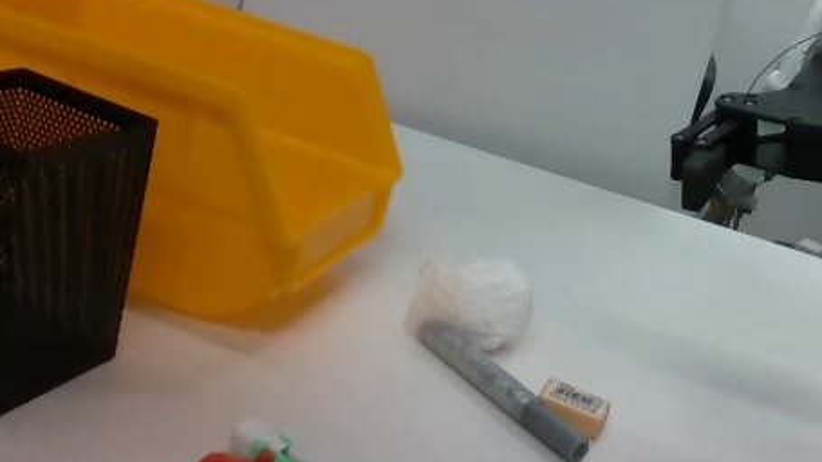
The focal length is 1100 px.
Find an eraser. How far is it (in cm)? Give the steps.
Position in the image: (584, 410)
Edges: (541, 391), (604, 423)
Apparent size = √((604 - 541)² + (423 - 391)²) = 71 px
True size ≈ 3.2 cm
Distance from the camera = focal length · true size / apparent size = 1100 · 3.2 / 71 = 49.6 cm
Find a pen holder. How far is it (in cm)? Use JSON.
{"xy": [51, 157], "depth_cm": 39.1}
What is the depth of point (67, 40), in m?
0.495
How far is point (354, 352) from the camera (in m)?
0.529
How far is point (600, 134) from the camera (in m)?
0.934
